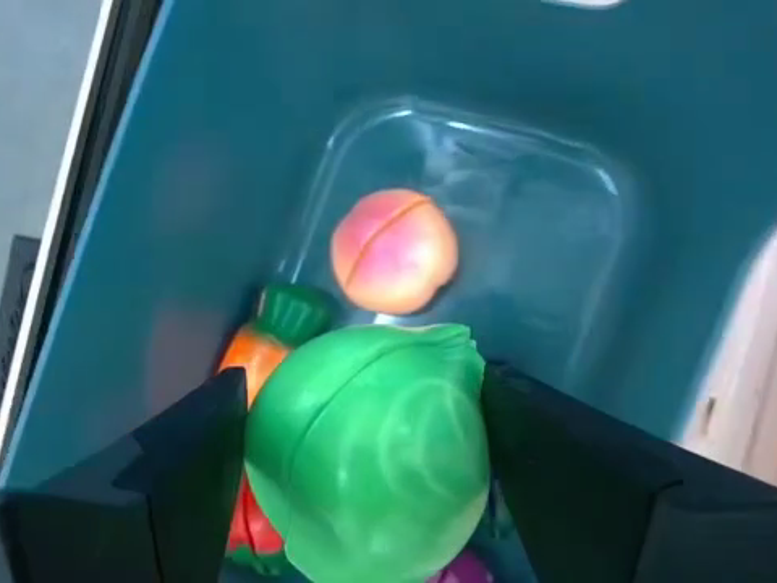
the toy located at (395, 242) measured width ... 5.2 centimetres
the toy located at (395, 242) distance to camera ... 20.9 centimetres
